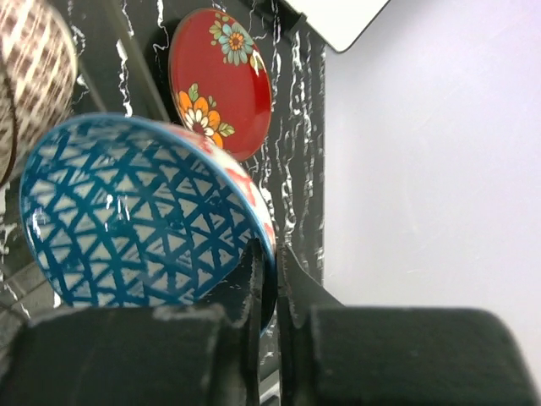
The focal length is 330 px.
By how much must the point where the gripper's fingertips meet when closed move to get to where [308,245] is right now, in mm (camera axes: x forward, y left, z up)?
(402, -59, -46)

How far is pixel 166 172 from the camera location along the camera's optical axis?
163 millimetres

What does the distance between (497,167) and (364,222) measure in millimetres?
221

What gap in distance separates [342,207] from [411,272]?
165 mm

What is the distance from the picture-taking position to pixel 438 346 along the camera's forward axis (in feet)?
0.103

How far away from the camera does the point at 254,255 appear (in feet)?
0.399

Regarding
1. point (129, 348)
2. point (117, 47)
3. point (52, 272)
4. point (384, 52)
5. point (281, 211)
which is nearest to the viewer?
point (129, 348)

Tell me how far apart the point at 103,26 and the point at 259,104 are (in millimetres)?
191

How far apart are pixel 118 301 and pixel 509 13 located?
24.30 inches

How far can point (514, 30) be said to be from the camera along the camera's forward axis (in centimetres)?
47.4

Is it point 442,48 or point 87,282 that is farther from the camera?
point 442,48

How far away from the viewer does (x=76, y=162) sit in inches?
5.96

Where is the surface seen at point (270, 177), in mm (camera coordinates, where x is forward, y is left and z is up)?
(459, 4, 41)

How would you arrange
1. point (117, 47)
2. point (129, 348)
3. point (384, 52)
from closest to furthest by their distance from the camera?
1. point (129, 348)
2. point (117, 47)
3. point (384, 52)

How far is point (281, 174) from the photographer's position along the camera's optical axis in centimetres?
48.2

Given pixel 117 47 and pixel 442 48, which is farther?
pixel 442 48

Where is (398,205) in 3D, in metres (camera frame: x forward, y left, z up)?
(0.571, -0.215, 0.003)

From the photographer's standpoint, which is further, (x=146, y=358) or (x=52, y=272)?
(x=52, y=272)

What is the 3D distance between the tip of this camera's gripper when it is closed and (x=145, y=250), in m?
0.073

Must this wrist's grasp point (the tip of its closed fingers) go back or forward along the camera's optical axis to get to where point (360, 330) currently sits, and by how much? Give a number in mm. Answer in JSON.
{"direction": "back", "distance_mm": 111}

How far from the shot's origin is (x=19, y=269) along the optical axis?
220 millimetres

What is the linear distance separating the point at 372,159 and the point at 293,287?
21.27 inches

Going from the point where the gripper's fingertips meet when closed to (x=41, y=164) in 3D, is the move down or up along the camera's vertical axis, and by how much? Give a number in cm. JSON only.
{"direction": "up", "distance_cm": 3.8}

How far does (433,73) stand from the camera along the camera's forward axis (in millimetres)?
535

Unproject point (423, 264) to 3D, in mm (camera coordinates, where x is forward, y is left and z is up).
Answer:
(552, -252, -97)

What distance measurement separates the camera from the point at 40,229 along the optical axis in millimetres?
159
